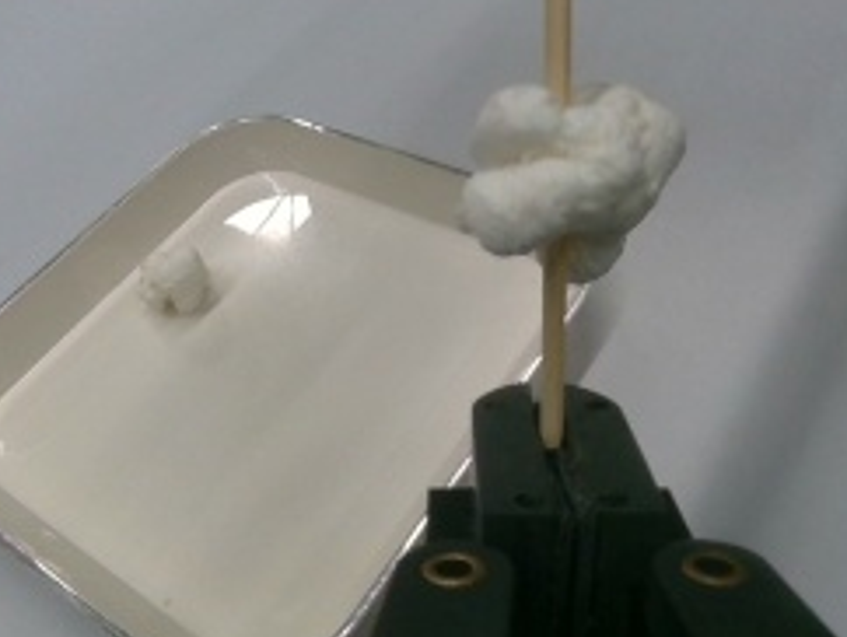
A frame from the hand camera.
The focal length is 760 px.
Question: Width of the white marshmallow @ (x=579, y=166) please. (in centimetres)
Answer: 2.3 cm.

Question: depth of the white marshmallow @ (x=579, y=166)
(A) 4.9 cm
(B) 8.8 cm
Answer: B

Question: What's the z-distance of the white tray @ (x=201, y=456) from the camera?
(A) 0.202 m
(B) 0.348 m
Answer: A

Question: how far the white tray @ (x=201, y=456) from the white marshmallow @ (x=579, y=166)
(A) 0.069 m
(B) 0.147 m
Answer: B

